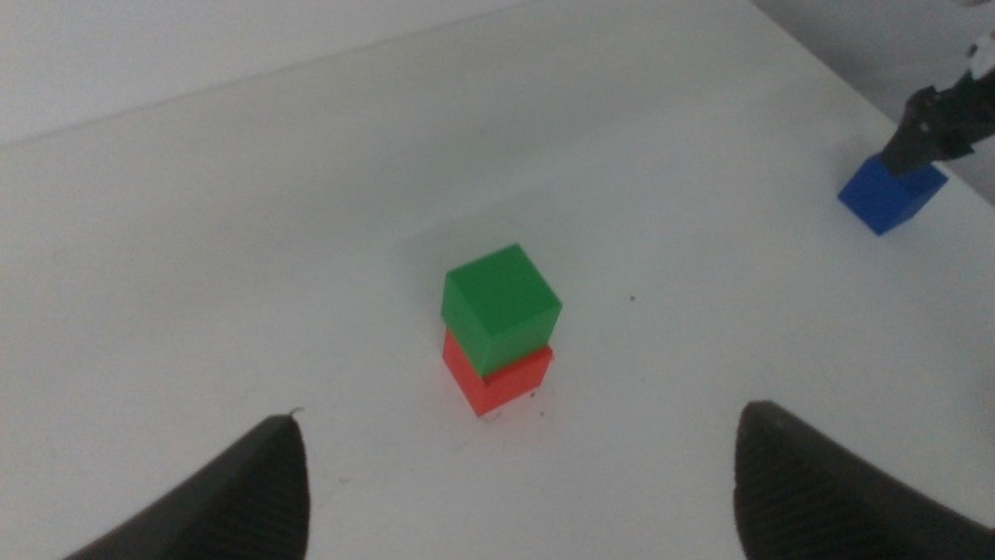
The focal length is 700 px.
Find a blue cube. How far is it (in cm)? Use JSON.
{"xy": [886, 196], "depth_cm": 57.1}
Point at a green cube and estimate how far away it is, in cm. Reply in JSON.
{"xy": [502, 305], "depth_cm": 39.1}
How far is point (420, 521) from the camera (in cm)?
41.8
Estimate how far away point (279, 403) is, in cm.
44.9
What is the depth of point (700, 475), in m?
0.45
